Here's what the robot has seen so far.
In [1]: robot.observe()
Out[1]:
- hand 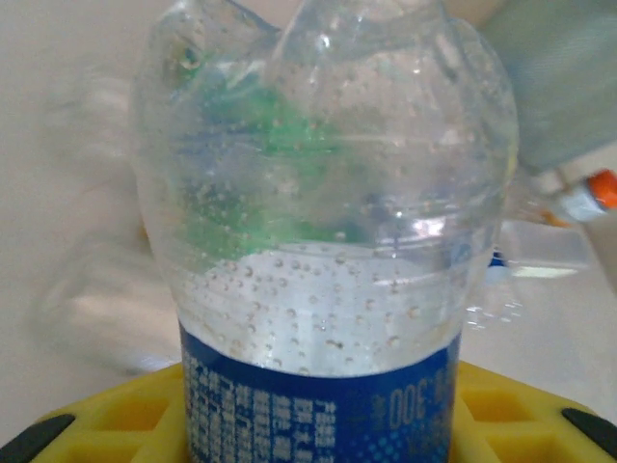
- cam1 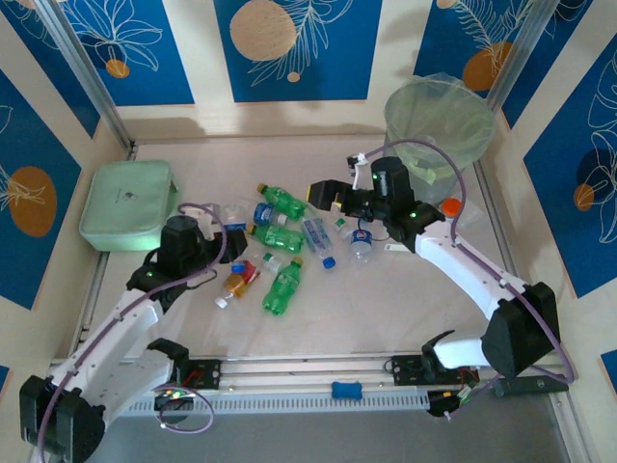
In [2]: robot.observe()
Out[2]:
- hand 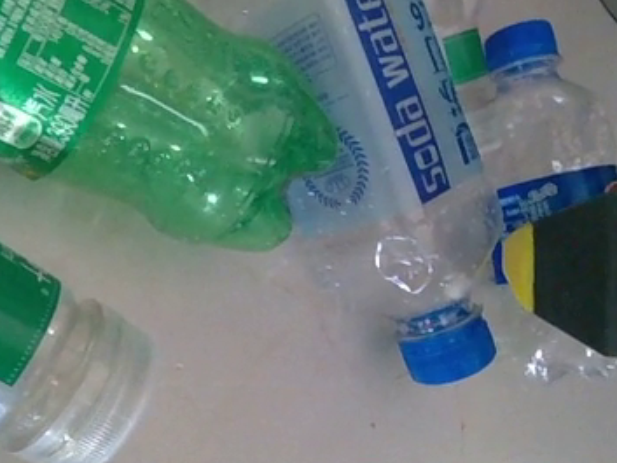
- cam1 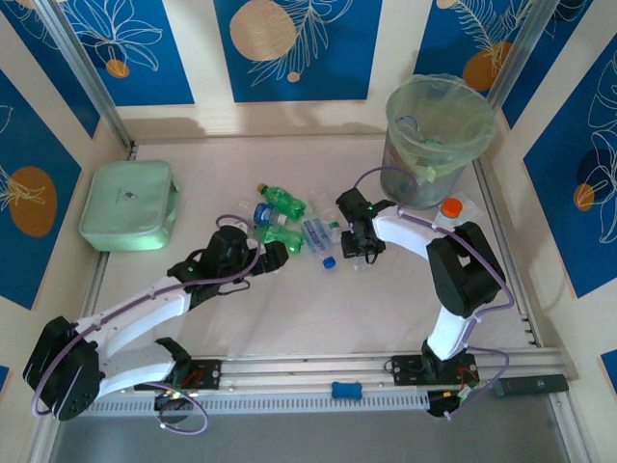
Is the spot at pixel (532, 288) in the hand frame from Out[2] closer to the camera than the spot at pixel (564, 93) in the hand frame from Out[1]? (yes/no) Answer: Yes
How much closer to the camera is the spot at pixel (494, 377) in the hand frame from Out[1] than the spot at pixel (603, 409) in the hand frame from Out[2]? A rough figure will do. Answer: 29 centimetres
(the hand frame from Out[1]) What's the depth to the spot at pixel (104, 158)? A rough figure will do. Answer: Around 26 centimetres
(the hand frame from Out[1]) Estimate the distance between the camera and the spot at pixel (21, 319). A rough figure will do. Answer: Around 21 centimetres
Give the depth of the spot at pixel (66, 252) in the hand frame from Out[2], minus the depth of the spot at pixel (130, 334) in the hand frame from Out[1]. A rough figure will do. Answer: -3 centimetres
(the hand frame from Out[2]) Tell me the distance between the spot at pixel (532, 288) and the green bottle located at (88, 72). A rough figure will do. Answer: Around 18 centimetres
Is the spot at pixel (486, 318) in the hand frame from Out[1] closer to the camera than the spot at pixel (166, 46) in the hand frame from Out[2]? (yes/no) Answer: No
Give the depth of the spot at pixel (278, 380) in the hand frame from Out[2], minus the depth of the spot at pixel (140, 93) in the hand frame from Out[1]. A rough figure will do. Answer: -5 centimetres
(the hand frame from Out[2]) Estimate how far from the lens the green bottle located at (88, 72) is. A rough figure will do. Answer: Around 15 centimetres
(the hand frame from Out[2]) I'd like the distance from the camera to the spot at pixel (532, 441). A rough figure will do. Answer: Around 33 centimetres
